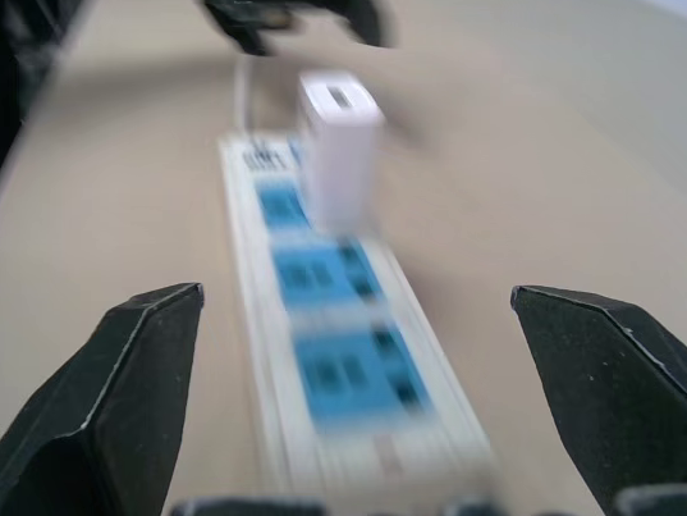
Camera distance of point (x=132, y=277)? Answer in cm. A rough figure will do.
About 21 cm.
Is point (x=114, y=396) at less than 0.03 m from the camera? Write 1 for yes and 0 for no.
0
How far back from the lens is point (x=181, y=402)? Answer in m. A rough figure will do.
About 0.09 m.
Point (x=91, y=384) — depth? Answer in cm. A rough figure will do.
About 6 cm.
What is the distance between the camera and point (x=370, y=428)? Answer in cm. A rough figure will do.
About 15 cm.
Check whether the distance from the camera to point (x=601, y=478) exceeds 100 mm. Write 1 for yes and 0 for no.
0
